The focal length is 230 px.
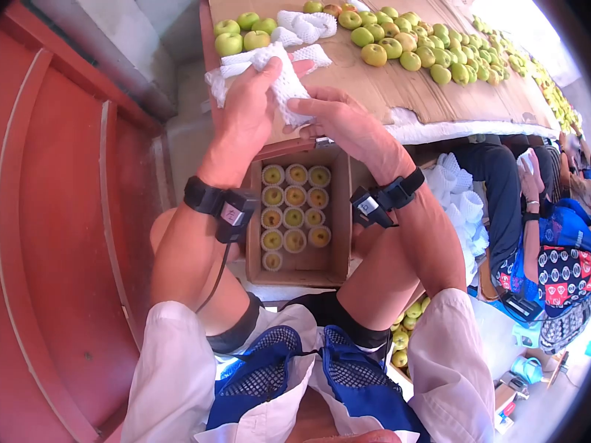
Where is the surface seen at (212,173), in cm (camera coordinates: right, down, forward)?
(-9.4, -5.6, 24.3)

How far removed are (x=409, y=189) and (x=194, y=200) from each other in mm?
264

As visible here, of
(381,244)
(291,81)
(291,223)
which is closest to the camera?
(291,81)

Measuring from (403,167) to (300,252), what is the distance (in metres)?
0.593

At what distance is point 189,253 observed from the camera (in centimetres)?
26.0

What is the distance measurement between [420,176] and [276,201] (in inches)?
22.26

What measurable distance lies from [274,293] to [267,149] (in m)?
0.565

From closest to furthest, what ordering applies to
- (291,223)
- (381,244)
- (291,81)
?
(291,81), (381,244), (291,223)

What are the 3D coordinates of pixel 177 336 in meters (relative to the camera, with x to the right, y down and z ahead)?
(-0.146, 0.146, 0.230)

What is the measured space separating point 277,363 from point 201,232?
21.8 cm

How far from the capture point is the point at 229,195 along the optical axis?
0.788 feet

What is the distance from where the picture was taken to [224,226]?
254 mm

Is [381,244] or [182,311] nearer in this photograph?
[182,311]

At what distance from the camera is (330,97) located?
25.7 cm

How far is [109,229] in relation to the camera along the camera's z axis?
40.3 cm

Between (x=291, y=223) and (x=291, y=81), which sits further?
(x=291, y=223)

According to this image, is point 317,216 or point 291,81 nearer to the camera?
point 291,81

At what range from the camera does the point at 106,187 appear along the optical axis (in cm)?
41.1

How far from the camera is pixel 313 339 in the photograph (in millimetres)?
417

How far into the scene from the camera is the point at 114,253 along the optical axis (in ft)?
1.315

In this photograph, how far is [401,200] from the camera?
27.1cm

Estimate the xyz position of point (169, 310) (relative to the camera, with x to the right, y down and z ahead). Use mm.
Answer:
(-164, 118, 250)

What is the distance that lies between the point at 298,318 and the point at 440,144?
3.024 ft
